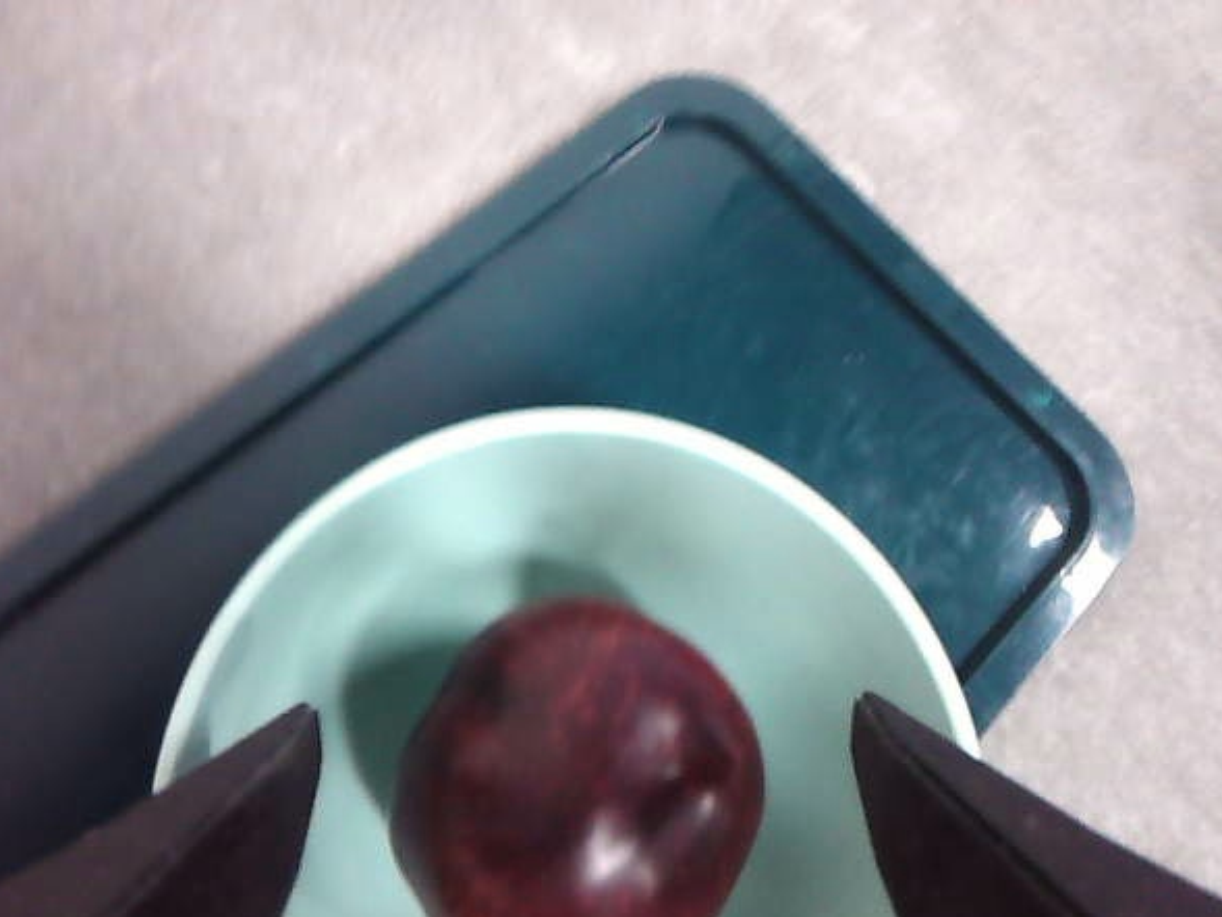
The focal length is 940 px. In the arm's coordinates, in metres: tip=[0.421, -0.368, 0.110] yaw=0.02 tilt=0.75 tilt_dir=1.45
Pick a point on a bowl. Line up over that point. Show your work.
Bowl: at (494, 513)
Going straight down, the gripper lands at: (584, 740)
Error right in the image ≈ -0.013 m
Error up in the image ≈ 0.043 m
Image right, in the arm's axes = (cos(yaw), sin(yaw)) = (cos(0.02), sin(0.02)) = (1.000, 0.020)
Image up, in the arm's axes = (-sin(yaw), cos(yaw)) = (-0.020, 1.000)
Move = error right × image right + error up × image up = -0.013 × (1.000, 0.020) + 0.043 × (-0.020, 1.000) = (-0.014, 0.043) m
Goal = tip + move = (0.421, -0.368) + (-0.014, 0.043) = (0.407, -0.325) m
Length of the move = √((-0.014)² + 0.043²) = 0.045 m
Lined up to begin with (within 0.02 m)? 0.045 ≥ 0.02, so no
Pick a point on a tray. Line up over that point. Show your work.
Tray: at (683, 268)
Going straight down, the gripper lands at: (584, 740)
Error right in the image ≈ 0.031 m
Error up in the image ≈ 0.120 m
Image right, in the arm's axes = (cos(yaw), sin(yaw)) = (cos(0.02), sin(0.02)) = (1.000, 0.020)
Image up, in the arm's axes = (-sin(yaw), cos(yaw)) = (-0.020, 1.000)
Move = error right × image right + error up × image up = 0.031 × (1.000, 0.020) + 0.120 × (-0.020, 1.000) = (0.029, 0.121) m
Goal = tip + move = (0.421, -0.368) + (0.029, 0.121) = (0.450, -0.247) m
Length of the move = √(0.029² + 0.121²) = 0.124 m
Lined up to begin with (within 0.02 m)? 0.124 ≥ 0.02, so no
